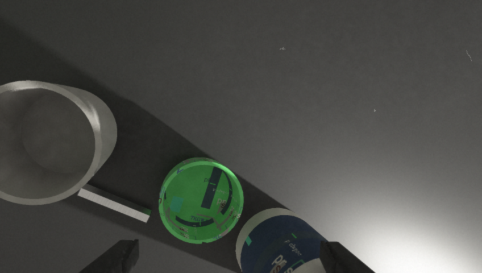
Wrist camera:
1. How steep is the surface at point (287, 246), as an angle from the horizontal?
90 deg
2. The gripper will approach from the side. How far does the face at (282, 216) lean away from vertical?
1 deg
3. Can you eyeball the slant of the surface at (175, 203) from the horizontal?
0 deg
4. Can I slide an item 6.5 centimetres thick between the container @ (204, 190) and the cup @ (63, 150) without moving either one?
no
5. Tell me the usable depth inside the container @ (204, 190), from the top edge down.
2.4 centimetres
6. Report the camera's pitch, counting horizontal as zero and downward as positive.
75 deg
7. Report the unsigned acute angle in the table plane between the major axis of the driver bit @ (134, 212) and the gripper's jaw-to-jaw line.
27 deg
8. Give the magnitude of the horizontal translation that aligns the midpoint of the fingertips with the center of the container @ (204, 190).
1.0 centimetres
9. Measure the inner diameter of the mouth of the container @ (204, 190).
4.6 centimetres
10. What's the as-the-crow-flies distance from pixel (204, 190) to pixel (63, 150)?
8.9 centimetres
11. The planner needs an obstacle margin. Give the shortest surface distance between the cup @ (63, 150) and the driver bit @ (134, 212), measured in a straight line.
0.5 centimetres
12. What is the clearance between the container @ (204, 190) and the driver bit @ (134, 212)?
0.9 centimetres
